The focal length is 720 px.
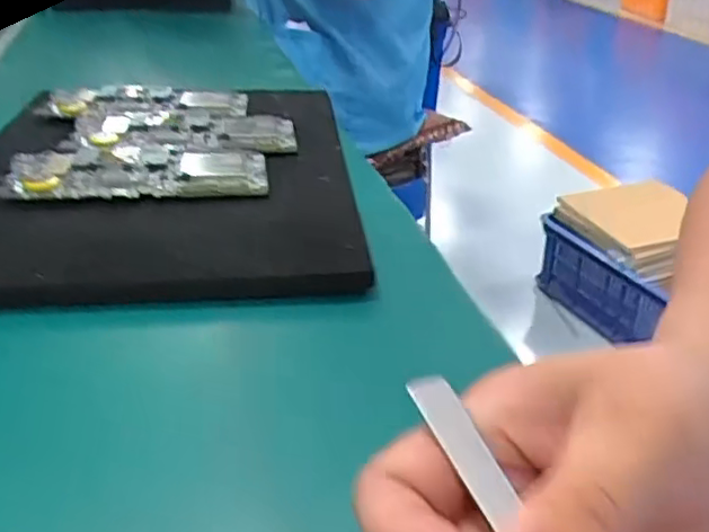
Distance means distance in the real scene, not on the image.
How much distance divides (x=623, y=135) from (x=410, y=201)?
1519 mm

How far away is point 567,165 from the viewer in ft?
8.241

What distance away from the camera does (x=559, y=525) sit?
144 millimetres

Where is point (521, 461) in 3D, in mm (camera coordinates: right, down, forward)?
(41, 48, 174)

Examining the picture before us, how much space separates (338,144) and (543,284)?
48.33 inches

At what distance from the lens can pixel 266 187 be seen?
43.7 centimetres

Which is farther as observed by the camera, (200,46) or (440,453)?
(200,46)

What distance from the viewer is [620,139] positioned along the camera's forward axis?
96.96 inches

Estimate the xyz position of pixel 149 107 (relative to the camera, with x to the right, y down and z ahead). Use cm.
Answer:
(-15.3, -11.8, 54.3)

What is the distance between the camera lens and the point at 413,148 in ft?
3.956

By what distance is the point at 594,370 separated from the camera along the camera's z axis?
182 millimetres

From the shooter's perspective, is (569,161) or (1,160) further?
(569,161)

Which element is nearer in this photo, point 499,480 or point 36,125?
point 499,480

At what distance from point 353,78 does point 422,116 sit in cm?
22.5

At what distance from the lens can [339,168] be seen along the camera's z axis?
0.477 metres

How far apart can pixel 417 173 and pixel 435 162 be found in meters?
1.070

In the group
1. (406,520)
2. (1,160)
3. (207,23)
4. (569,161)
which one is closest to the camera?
(406,520)

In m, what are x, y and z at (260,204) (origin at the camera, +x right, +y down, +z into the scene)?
(-0.054, -0.036, 0.419)

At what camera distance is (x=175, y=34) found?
2.525 ft

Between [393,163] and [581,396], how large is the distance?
1040mm

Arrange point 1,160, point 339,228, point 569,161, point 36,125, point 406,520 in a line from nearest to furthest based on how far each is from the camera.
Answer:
point 406,520
point 339,228
point 1,160
point 36,125
point 569,161

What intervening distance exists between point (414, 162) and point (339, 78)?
0.231 m

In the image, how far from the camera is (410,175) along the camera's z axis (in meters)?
1.228
